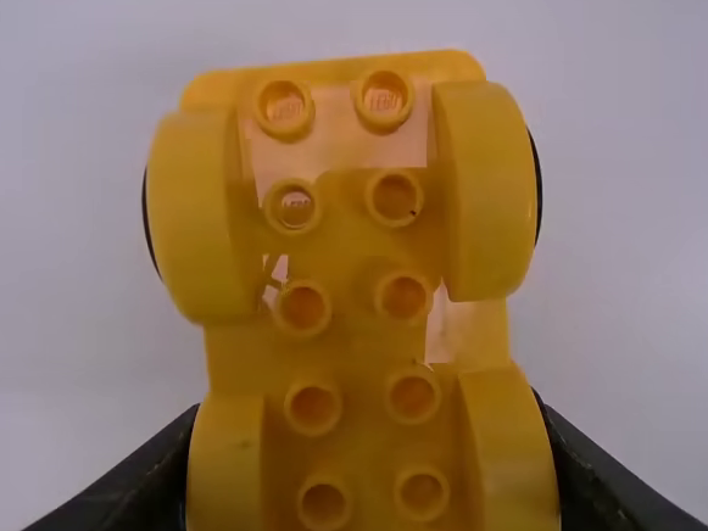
How far is pixel (644,193) from where the picture was taken?
14.3 cm

Pixel (211,161) vs pixel (620,412): is the first one farther from the camera?
No

Distance of pixel (377,260) from the lens?
7.3 cm

How distant is pixel (301,205) from pixel (377,260)?
1.4 cm

